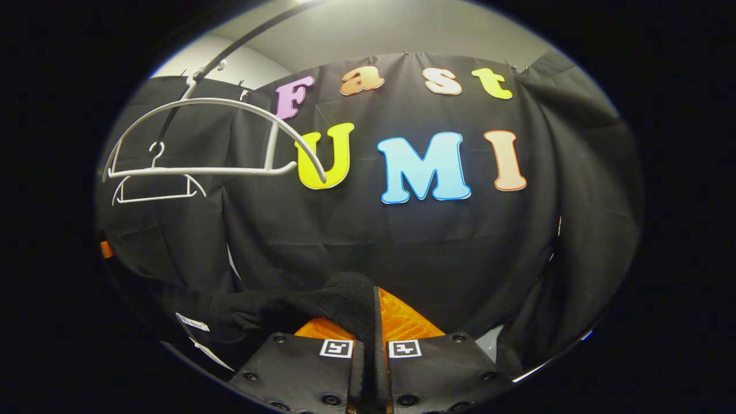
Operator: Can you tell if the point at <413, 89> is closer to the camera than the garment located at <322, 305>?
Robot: No.
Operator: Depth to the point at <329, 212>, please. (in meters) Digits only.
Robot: 0.71
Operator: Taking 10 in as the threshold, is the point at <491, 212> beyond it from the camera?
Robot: Yes.
